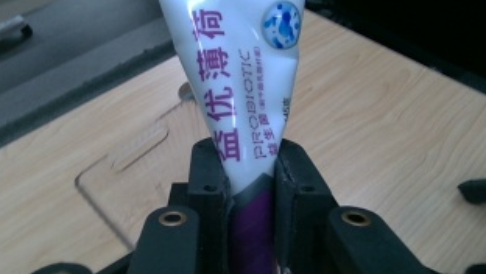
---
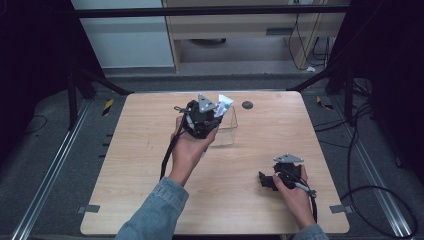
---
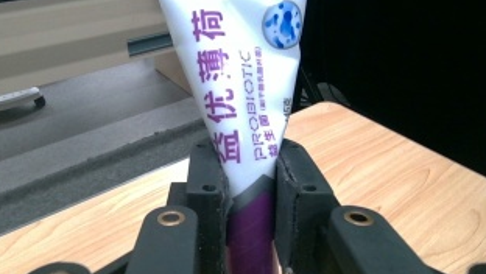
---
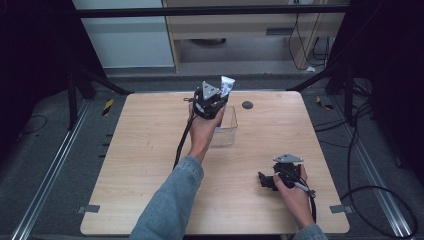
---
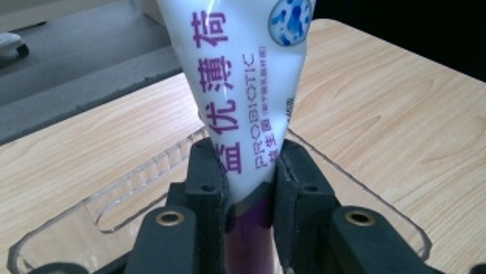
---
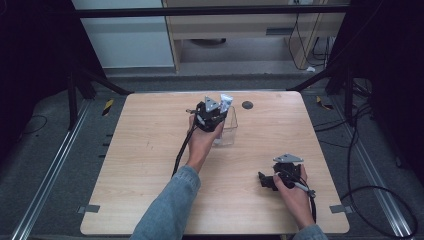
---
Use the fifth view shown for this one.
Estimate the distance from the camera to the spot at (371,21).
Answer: 1.392 metres
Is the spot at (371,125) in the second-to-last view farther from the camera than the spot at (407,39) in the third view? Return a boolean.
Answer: false
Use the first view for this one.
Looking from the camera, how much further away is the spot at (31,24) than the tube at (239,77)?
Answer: 1.644 metres
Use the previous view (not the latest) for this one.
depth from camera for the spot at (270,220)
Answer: 0.096 metres
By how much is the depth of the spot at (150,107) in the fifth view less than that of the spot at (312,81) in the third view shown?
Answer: 1.110 metres
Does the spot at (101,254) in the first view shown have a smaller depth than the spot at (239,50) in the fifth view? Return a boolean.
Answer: false
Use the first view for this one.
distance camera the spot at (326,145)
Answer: 0.383 metres
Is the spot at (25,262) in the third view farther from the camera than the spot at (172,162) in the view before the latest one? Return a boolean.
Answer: true
